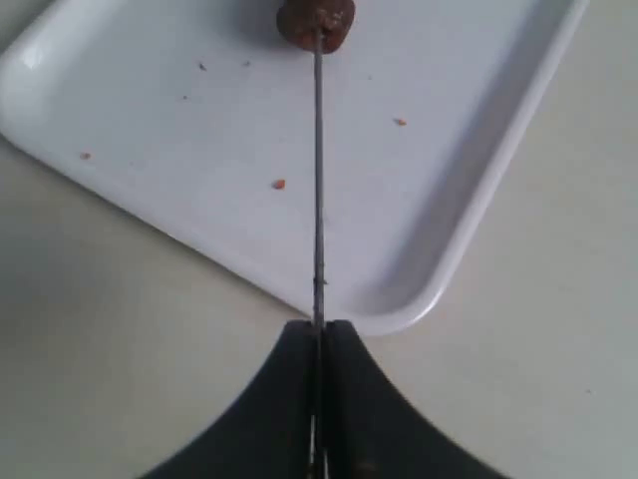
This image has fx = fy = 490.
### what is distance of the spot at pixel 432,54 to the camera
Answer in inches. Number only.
8.4

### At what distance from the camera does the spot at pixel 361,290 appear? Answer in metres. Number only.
0.179

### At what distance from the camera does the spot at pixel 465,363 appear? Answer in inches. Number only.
6.8

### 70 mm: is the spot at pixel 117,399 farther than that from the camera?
Yes.

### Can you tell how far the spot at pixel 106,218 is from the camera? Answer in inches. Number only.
7.3

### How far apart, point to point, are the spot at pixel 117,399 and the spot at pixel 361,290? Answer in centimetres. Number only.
9.1

